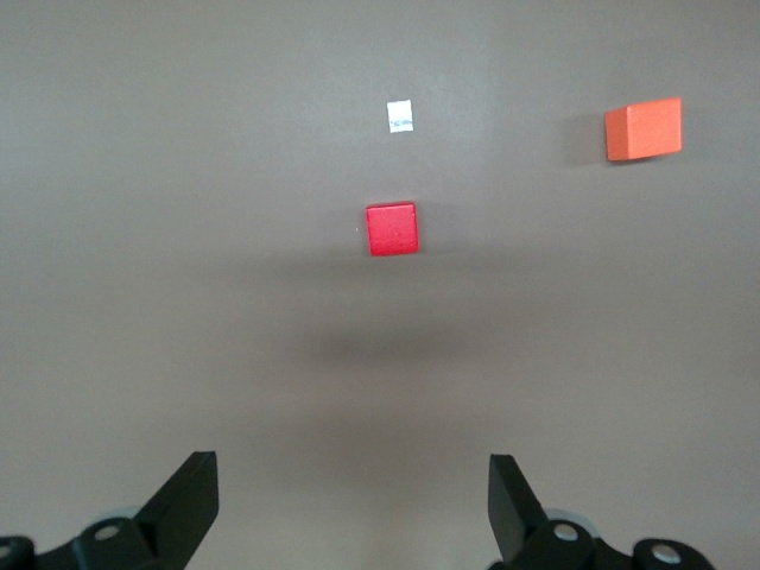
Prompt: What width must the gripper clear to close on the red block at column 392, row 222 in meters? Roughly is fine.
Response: Roughly 0.05 m.

